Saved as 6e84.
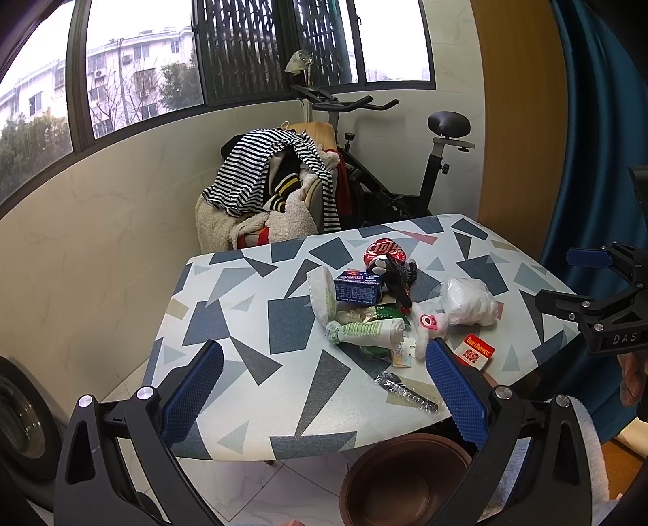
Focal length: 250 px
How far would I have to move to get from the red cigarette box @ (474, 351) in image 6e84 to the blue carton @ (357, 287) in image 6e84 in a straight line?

23.4 cm

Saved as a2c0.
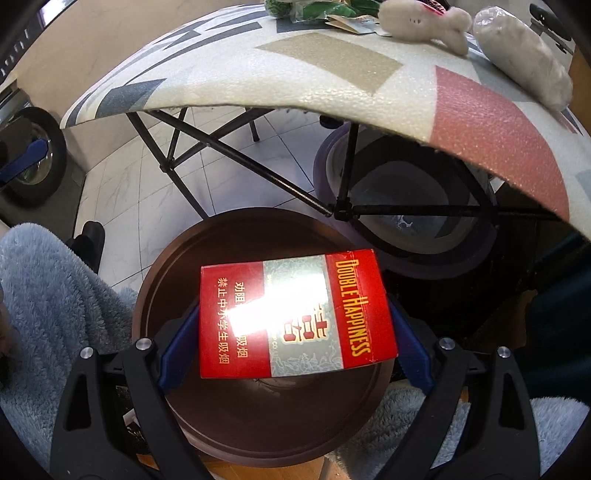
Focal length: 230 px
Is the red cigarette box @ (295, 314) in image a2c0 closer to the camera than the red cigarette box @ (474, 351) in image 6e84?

yes

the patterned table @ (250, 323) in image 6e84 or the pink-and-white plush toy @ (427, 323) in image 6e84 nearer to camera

the pink-and-white plush toy

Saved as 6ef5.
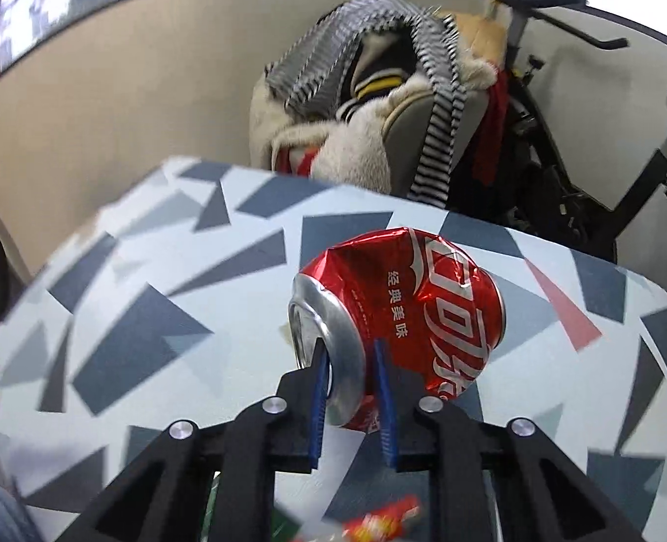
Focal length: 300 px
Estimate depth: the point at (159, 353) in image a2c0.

6.6 cm

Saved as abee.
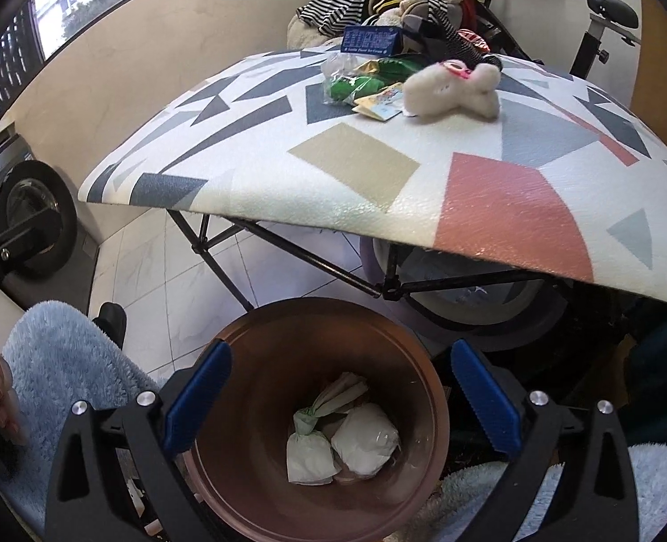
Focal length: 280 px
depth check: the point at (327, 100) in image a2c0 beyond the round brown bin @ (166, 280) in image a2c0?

no

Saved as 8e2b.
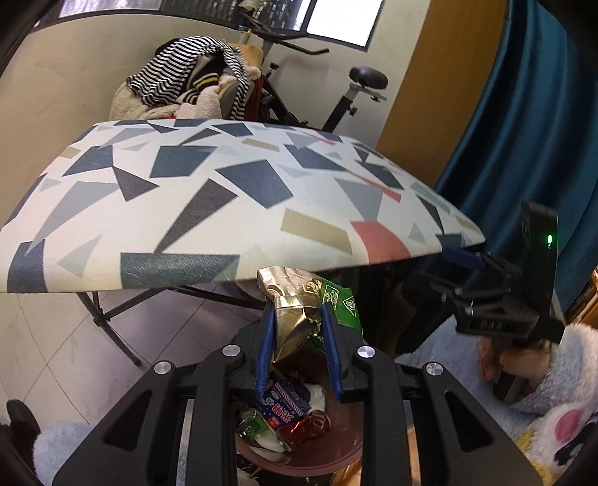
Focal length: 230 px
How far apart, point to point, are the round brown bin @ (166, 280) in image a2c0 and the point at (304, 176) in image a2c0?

54.3 cm

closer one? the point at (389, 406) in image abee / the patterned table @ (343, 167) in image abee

the patterned table @ (343, 167) in image abee

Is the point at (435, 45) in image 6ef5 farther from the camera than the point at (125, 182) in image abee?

yes

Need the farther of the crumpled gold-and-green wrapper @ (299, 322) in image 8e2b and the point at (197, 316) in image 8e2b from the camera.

the point at (197, 316) in image 8e2b

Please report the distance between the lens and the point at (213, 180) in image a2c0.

71.6 cm

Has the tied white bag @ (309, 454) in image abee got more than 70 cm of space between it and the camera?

no

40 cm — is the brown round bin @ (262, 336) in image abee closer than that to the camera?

yes

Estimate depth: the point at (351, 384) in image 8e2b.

6.4 cm

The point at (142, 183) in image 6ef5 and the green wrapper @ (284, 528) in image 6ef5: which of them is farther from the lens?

the point at (142, 183) in image 6ef5

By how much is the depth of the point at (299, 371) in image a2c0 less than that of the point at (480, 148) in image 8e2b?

47.9 cm

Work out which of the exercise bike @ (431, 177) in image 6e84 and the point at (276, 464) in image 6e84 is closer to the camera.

the point at (276, 464) in image 6e84

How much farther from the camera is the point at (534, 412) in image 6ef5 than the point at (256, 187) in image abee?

2.4 cm

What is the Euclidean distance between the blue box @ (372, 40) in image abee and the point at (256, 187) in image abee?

23.7 cm

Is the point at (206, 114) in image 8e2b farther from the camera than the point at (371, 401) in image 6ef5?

yes

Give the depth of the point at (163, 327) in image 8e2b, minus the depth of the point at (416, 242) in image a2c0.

23.9 cm

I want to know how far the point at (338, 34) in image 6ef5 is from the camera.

56.0 cm

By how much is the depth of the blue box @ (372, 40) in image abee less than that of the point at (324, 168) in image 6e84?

68.2 cm

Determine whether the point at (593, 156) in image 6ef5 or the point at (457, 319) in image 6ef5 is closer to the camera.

the point at (457, 319) in image 6ef5

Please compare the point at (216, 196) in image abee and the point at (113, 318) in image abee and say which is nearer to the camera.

the point at (216, 196) in image abee

